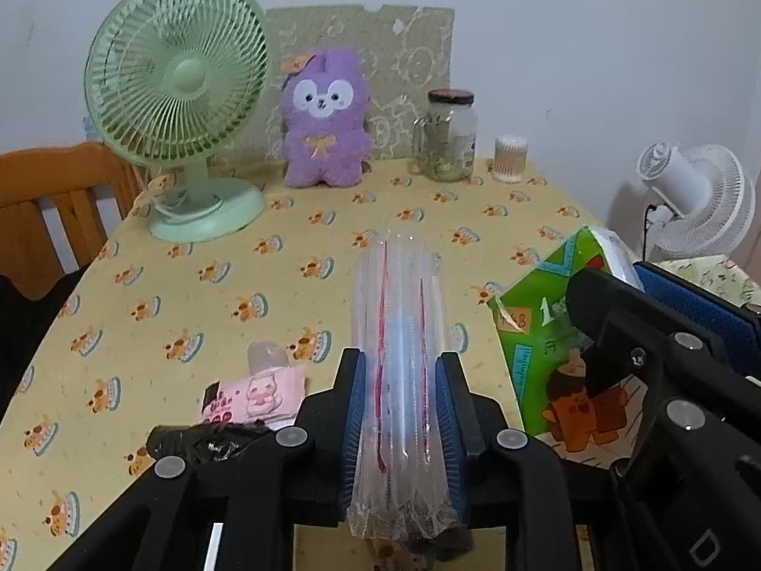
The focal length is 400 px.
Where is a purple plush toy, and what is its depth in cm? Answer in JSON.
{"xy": [323, 104], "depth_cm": 55.2}
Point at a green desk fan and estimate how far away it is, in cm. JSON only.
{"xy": [175, 72], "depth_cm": 32.0}
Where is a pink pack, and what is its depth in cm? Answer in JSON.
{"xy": [273, 395], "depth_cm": 24.8}
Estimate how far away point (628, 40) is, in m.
0.636
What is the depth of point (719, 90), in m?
0.715
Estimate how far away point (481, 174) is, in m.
0.661
